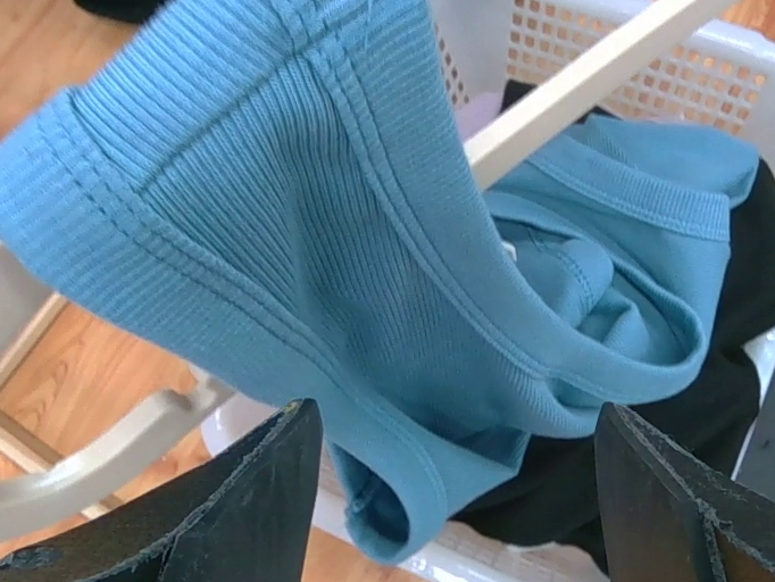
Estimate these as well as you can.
<question>The gripper tips — how far from the white perforated plastic basket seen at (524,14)? Round it.</question>
<answer>39 cm</answer>
<question>does the gripper's pointing line pass within 3.7 cm of the blue ribbed garment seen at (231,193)</question>
<answer>No</answer>
<question>Find the depth of the blue ribbed garment. Round it.</question>
<answer>11 cm</answer>
